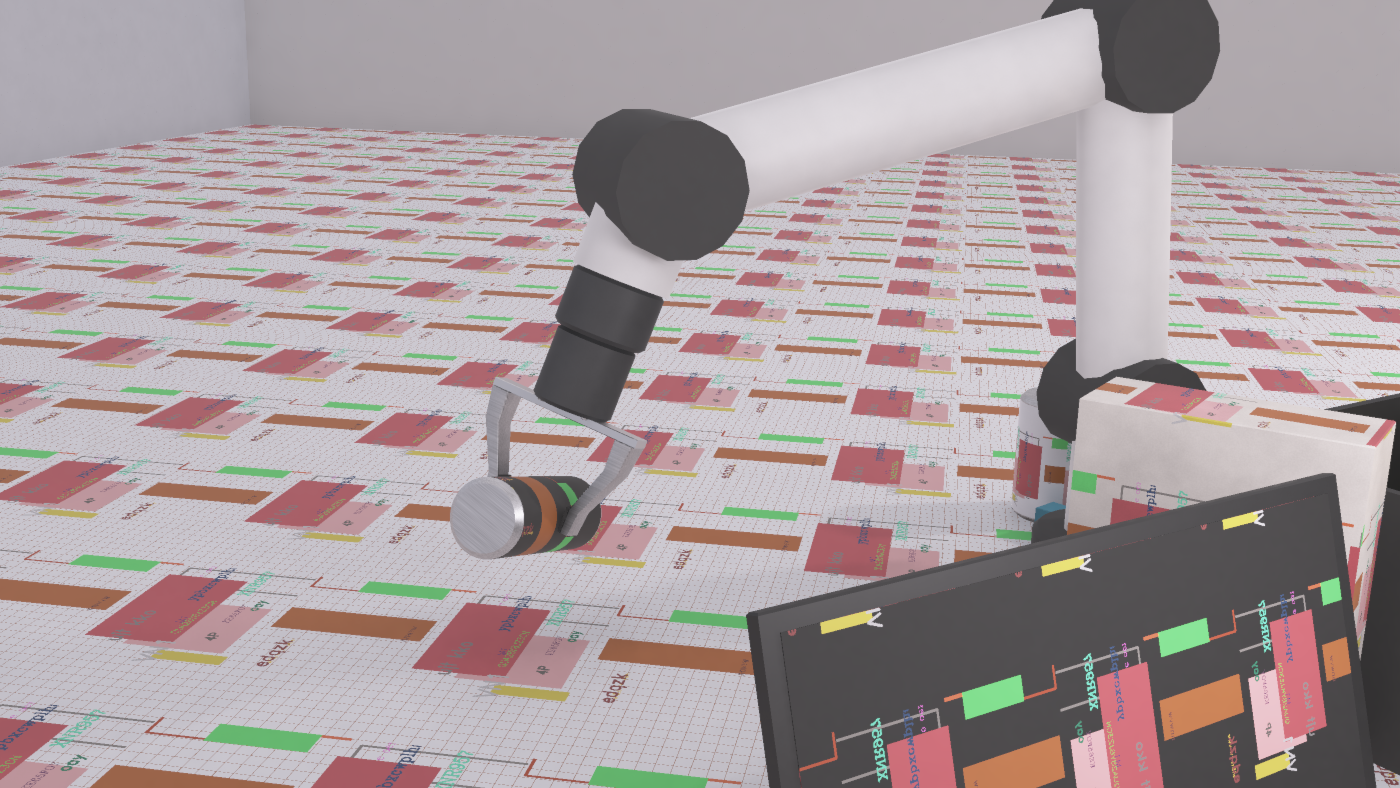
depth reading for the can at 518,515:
95.5 centimeters
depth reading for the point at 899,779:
59.2 centimeters
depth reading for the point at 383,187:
341.6 centimeters
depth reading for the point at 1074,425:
116.8 centimeters
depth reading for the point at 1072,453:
119.1 centimeters
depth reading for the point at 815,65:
448.8 centimeters
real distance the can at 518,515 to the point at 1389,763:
55.4 centimeters
